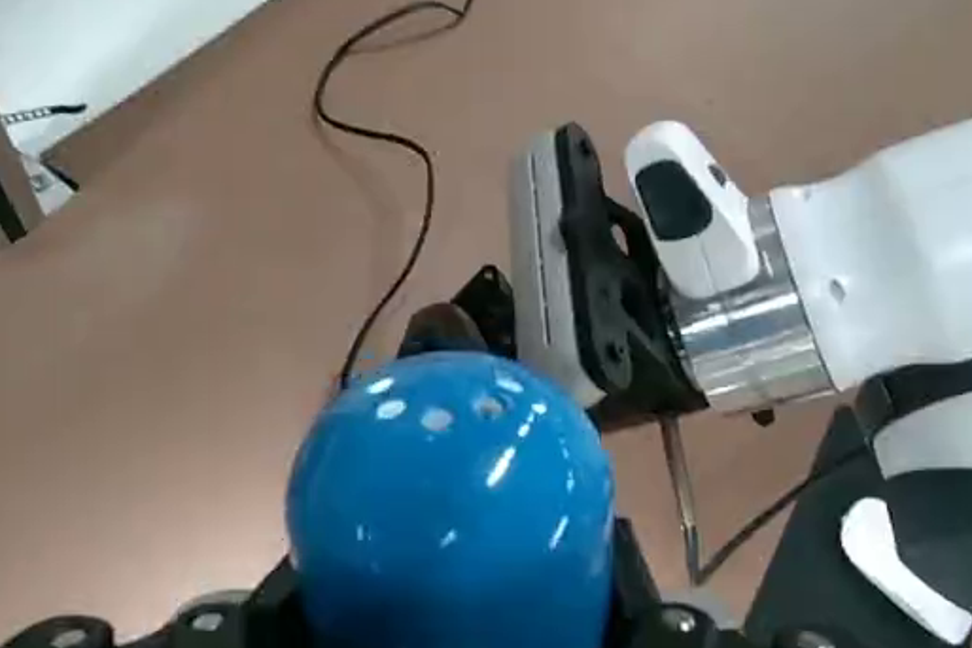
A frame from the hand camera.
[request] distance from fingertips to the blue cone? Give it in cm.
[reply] 5.4
